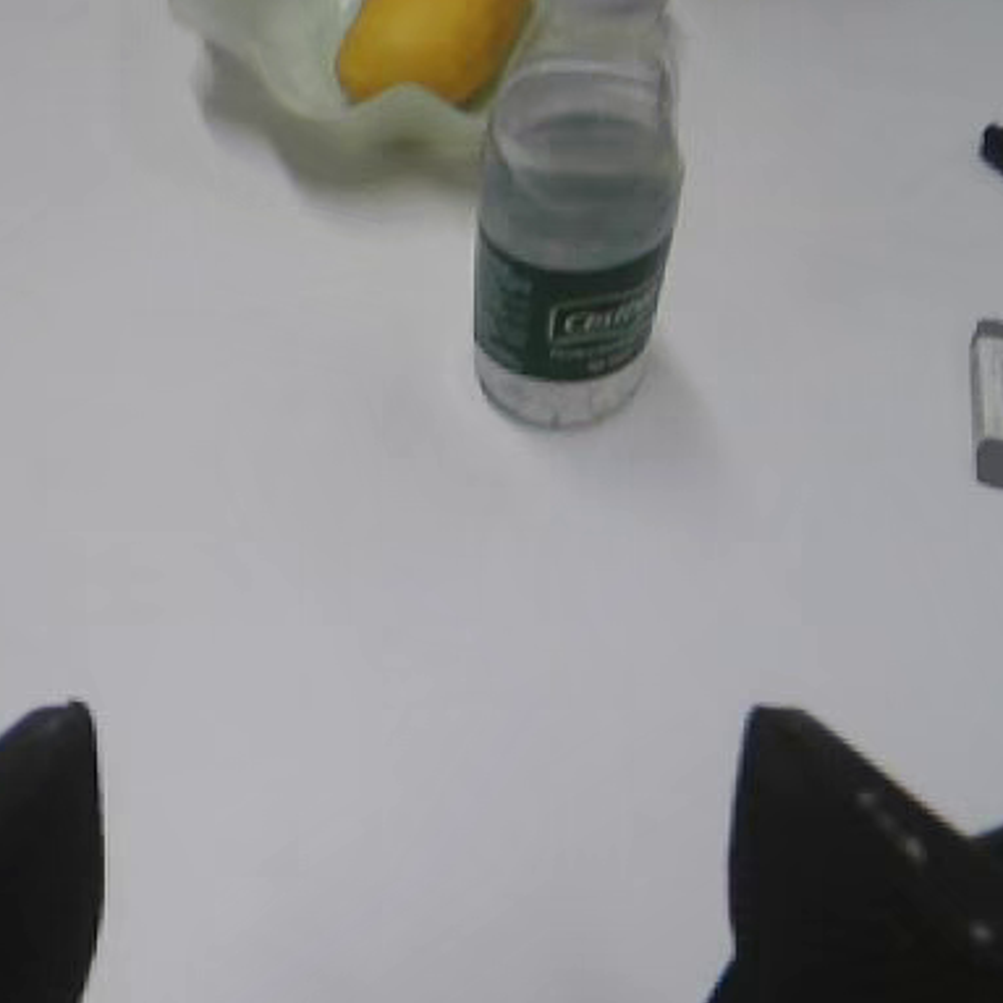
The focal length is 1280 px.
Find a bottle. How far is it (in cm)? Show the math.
Pixel: (580, 187)
Edge pixels: (486, 145), (681, 163)
Apparent size = sqrt((681 - 486)**2 + (163 - 145)**2) = 196 px
Physical size ~ 5.5 cm
Distance = focal length * physical size / apparent size = 1280 * 5.5 / 196 = 35.9 cm
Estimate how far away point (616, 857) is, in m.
0.34
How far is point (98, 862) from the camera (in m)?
0.12
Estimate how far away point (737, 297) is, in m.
0.47
